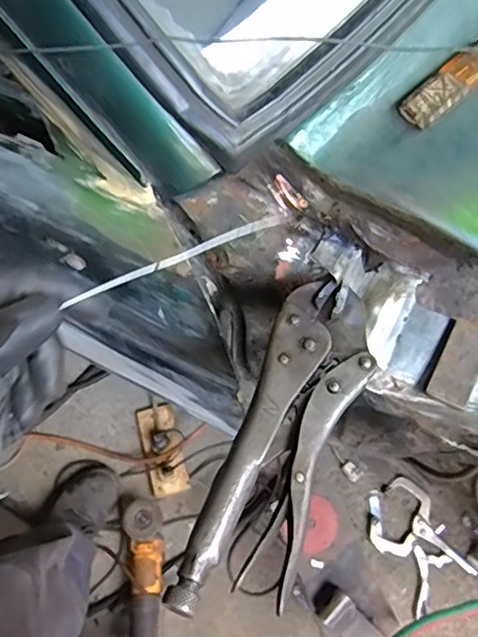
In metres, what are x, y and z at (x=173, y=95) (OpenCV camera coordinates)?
(-0.037, -0.126, 0.331)

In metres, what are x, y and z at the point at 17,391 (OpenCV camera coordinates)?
(-0.129, 0.043, 0.345)

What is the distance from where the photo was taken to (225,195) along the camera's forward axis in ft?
1.214

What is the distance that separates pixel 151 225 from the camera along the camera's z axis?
0.378 m

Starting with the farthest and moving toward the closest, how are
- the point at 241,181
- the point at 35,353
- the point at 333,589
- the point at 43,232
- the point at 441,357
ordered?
1. the point at 333,589
2. the point at 441,357
3. the point at 43,232
4. the point at 241,181
5. the point at 35,353

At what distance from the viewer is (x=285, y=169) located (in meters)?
0.372

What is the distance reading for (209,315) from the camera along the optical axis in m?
0.387

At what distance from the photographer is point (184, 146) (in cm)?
34.3

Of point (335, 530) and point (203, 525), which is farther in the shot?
point (335, 530)

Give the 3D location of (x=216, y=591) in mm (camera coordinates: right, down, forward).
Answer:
(-47, 572, 1223)

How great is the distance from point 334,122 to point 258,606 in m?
1.128

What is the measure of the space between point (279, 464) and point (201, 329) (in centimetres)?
100.0

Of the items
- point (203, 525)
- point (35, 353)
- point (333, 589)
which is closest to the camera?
point (203, 525)

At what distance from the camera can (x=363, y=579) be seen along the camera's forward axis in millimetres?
1029

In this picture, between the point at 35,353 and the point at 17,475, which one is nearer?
the point at 35,353

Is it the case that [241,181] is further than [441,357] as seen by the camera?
No

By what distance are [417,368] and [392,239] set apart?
140 millimetres

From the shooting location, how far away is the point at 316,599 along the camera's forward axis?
100.6 cm

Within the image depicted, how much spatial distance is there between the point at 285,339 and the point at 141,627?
3.355ft

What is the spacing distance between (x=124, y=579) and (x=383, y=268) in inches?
41.77

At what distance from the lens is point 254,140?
1.145ft

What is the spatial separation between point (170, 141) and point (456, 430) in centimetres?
36.0

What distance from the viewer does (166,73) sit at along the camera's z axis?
32.6 cm
